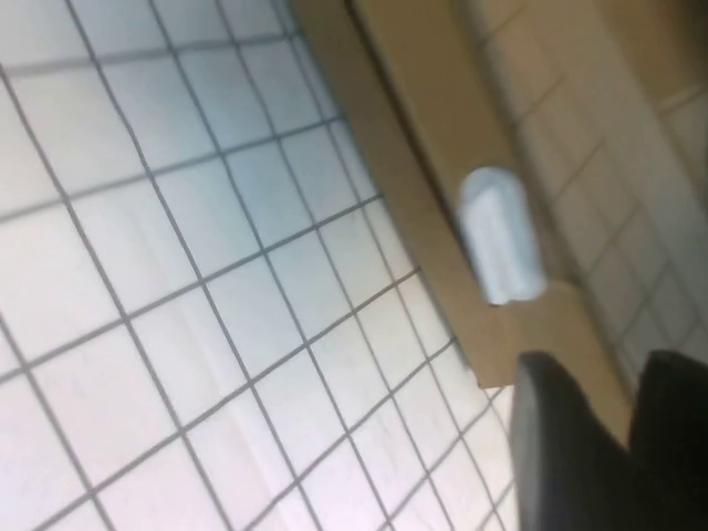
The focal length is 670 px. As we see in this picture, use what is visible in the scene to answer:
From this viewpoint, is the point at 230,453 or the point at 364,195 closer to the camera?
the point at 230,453

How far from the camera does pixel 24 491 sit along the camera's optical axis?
21.7 cm

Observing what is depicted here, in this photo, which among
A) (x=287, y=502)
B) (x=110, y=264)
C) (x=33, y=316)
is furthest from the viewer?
(x=287, y=502)

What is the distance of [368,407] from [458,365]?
0.280 feet

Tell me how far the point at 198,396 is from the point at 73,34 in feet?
0.499

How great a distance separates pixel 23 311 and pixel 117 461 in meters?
0.062

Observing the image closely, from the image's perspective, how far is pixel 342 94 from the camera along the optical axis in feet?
1.194

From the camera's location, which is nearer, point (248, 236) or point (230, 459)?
point (230, 459)

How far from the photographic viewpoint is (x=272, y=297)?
0.310 meters

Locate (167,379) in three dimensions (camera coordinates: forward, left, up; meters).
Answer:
(0.261, 0.069, -0.042)

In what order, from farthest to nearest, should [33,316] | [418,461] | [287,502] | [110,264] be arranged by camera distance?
[418,461] → [287,502] → [110,264] → [33,316]

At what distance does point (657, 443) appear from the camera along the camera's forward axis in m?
0.108

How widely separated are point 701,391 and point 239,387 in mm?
213

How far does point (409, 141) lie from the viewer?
0.357 meters

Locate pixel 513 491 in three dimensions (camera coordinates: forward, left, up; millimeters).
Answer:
(409, -102, -133)

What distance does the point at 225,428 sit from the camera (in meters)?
0.275

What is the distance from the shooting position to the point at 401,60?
33.9cm

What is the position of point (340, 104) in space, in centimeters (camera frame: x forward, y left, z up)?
(37.6, 0.3, 9.5)

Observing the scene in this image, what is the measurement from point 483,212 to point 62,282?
0.657 ft

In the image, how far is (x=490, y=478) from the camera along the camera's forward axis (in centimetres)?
39.5

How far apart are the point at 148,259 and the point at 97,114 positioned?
0.061 metres

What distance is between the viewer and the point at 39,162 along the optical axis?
9.66 inches

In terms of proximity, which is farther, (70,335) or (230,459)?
(230,459)
